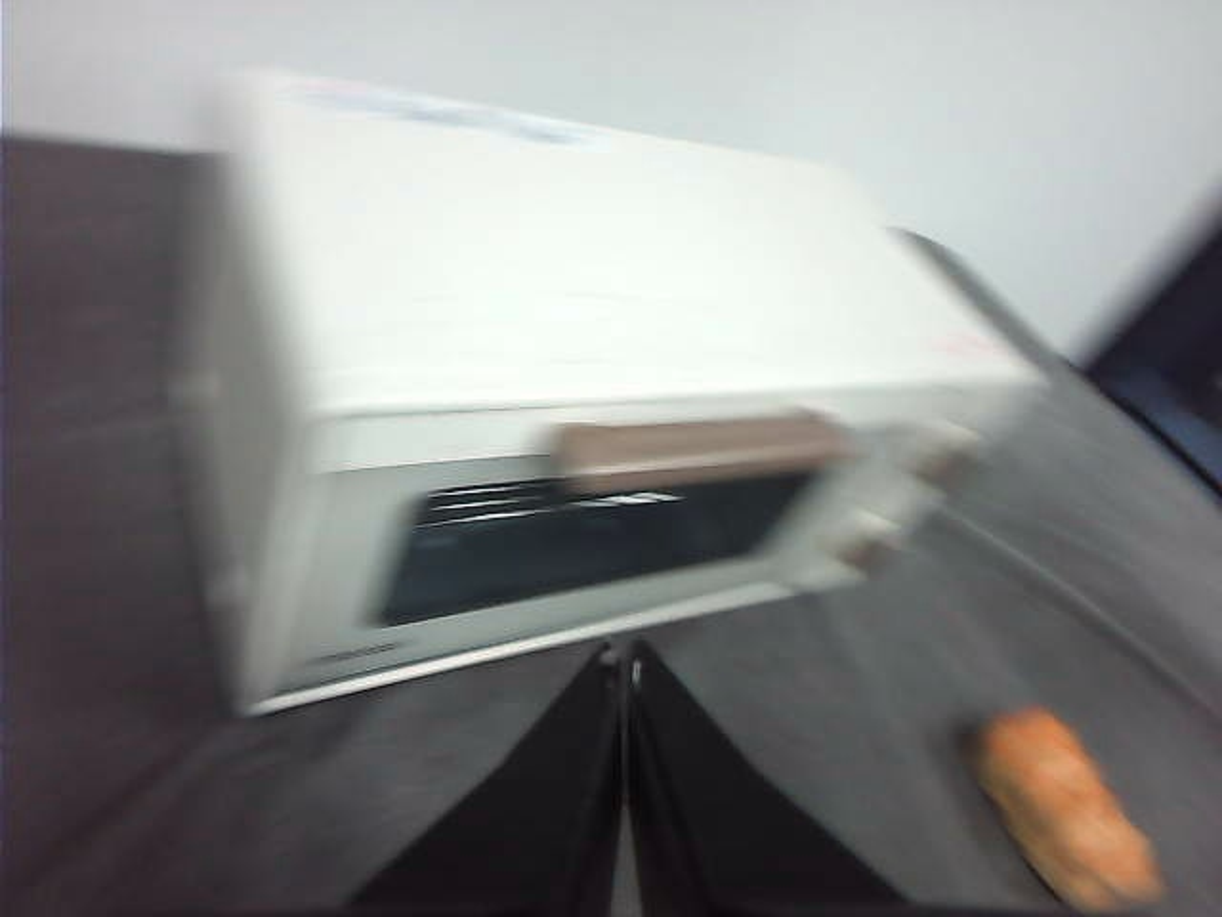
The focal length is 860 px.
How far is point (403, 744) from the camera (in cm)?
40.5
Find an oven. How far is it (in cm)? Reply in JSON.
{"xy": [573, 381], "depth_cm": 30.5}
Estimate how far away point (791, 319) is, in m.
0.394
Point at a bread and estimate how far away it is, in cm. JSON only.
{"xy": [1058, 801], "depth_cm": 48.8}
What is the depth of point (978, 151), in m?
1.084
